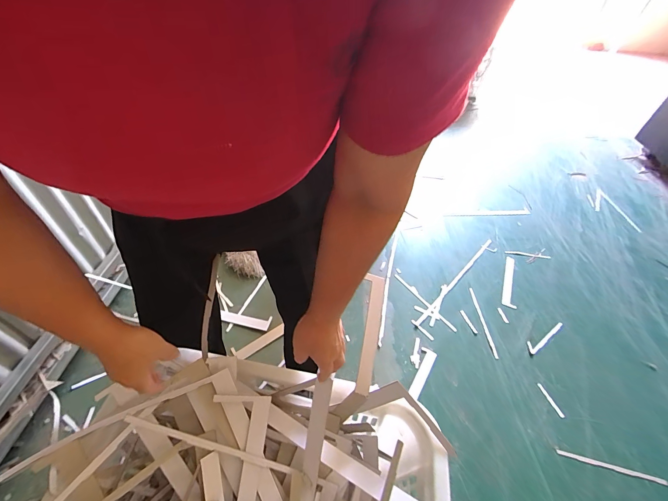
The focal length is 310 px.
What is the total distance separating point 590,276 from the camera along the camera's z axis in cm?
126.6

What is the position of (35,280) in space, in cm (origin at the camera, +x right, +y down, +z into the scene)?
(-25.9, 2.6, 26.7)

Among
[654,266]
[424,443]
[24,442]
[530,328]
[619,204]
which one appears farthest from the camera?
[619,204]

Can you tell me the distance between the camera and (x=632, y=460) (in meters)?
0.82

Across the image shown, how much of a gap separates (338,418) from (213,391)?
0.786 feet

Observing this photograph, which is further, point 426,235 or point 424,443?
point 426,235

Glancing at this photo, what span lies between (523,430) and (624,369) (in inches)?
16.58

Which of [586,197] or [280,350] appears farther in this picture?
[586,197]

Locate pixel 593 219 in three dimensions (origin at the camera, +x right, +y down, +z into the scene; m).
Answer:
(1.290, -0.156, 1.535)

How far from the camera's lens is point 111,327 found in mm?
337

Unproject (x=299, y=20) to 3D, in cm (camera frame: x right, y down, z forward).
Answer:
(-1.6, -10.7, 14.3)

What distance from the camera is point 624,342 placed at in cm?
106.0

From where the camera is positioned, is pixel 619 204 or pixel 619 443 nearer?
pixel 619 443

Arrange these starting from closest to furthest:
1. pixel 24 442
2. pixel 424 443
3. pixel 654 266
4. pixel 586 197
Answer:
pixel 424 443 → pixel 24 442 → pixel 654 266 → pixel 586 197

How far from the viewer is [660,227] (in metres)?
1.38

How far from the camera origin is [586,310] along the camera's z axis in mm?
1166

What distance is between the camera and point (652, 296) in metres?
1.18

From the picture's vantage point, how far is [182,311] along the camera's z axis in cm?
54.8

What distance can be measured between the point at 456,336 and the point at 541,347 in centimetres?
28.1

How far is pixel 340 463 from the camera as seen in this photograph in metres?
0.51

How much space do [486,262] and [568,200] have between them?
28.58 inches

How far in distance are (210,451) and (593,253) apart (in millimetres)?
1646

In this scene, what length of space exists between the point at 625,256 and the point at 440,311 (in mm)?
895
